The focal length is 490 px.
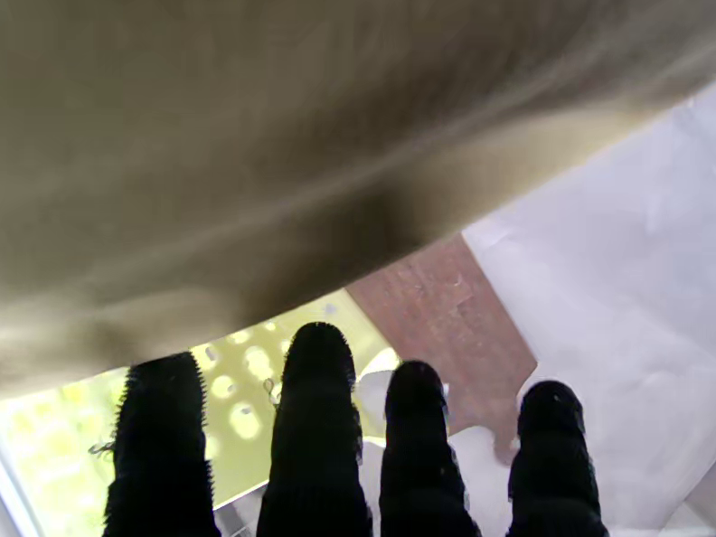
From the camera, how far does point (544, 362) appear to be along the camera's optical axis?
1.838ft

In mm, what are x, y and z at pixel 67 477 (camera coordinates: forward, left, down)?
(234, 124, 91)

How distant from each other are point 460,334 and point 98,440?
1.265ft

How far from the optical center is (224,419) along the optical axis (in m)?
0.225

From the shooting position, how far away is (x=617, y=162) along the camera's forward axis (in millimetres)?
690

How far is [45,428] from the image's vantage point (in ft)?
0.786

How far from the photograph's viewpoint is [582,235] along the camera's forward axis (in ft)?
2.058

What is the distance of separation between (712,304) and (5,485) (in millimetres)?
851

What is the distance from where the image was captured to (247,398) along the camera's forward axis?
0.229 metres

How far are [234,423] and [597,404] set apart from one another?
1.600ft

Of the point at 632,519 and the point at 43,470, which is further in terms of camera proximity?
the point at 632,519

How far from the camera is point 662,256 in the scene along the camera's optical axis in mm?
659

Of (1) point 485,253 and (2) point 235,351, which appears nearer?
(2) point 235,351

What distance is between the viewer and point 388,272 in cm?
54.7

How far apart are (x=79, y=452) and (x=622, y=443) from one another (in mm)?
558

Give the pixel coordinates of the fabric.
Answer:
(224, 114)

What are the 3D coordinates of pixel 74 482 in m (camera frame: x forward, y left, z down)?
(0.232, 0.120, 0.092)
